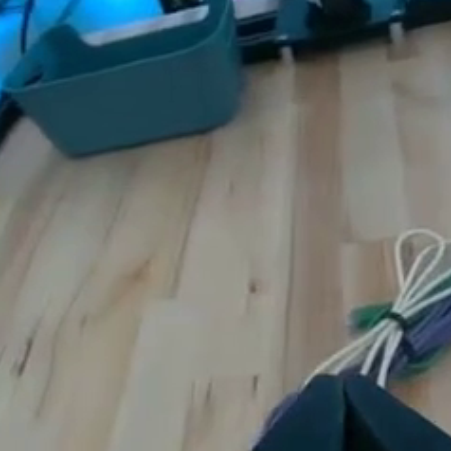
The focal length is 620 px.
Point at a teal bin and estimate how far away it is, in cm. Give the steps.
Position in the image: (144, 88)
Endpoints: (21, 107), (237, 50)
Size in pixels = sqrt((237 - 21)**2 + (107 - 50)**2) = 223 px
Physical size ~ 20.1 cm
Distance from the camera = focal length * physical size / size in pixels = 620 * 20.1 / 223 = 55.9 cm
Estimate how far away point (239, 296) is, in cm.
40.3
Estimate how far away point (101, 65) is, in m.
0.668
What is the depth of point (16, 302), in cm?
45.9
